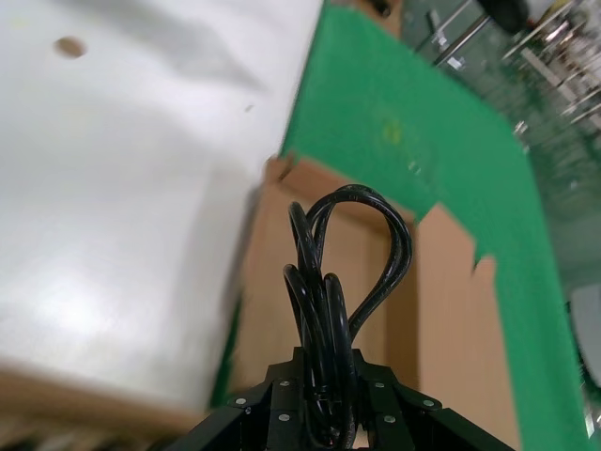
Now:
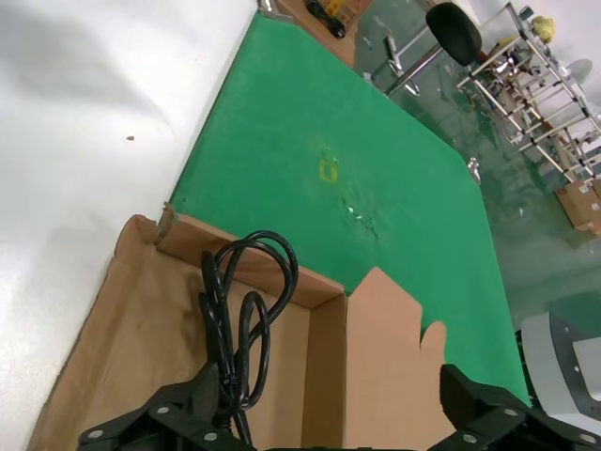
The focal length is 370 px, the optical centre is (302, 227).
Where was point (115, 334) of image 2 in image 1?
[260, 238]
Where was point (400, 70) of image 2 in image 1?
[444, 45]
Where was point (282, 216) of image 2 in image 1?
[359, 167]
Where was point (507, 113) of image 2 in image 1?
[557, 83]
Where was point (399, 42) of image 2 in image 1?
[443, 15]
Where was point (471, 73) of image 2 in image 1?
[520, 42]
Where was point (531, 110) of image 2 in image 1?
[585, 78]
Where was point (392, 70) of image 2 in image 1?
[436, 45]
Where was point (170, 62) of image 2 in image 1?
[267, 48]
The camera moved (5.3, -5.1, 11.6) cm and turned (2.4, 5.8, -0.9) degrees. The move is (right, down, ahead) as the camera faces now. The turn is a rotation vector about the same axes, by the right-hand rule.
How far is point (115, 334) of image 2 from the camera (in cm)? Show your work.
Match in image 1: (260, 238)
Lens distortion: small
Corrected for the turn = (260, 238) rotated by (-2.4, -5.8, 0.9) degrees = (221, 253)
Disparity in x = 221 - 115 = 106 px
Pixels from centre = 221 - 302 = -81 px
Depth = (focal length * move right - pixels from centre * move ahead) / disparity = (370 * 5.3 - (-81) * 11.6) / 106 = (1961 - (-939.6)) / 106 = 2900.6 / 106 = 27.4 cm
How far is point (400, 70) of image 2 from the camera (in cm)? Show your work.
Match in image 1: (444, 45)
Lens distortion: small
Corrected for the turn = (444, 45) rotated by (-2.4, -5.8, 0.9) degrees = (403, 71)
Disparity in x = 403 - 400 = 3 px, too small to triangulate
Estimated depth ~ 301.8 cm
